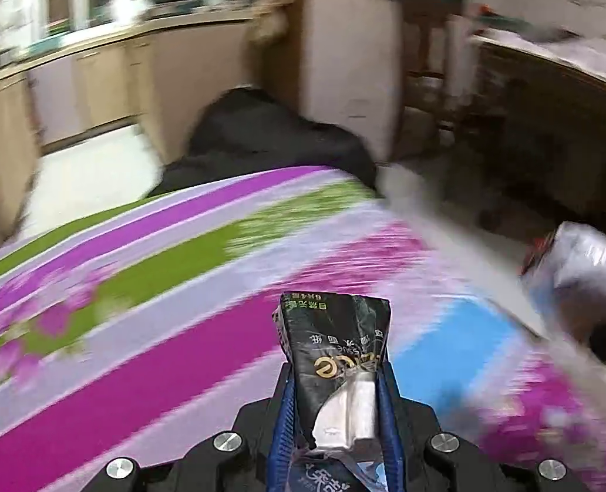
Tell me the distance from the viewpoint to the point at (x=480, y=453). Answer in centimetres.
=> 6.2 cm
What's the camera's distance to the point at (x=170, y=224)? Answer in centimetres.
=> 40.8 cm
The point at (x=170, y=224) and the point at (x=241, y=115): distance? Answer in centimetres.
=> 105.2 cm
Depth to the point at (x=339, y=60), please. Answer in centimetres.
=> 144.0 cm
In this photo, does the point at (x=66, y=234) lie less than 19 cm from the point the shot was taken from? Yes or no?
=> no
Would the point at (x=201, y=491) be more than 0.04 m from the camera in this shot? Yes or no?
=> yes
